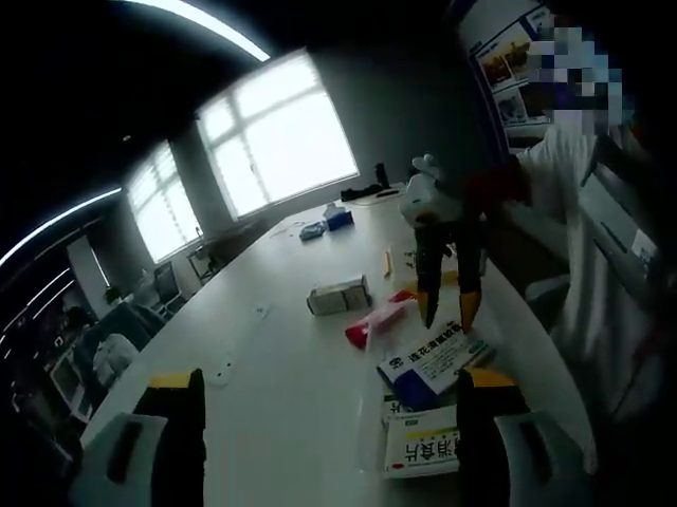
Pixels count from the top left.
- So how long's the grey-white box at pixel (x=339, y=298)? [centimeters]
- close to 13.4 cm
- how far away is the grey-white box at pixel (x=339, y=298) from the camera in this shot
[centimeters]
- Roughly 45.6 cm from the viewpoint.
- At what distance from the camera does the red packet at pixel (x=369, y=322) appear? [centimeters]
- About 37.7 cm.
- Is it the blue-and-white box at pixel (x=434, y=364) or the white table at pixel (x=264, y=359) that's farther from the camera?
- It would be the white table.
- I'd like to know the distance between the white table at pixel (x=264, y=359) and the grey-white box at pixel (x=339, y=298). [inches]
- About 7.8 in apart.
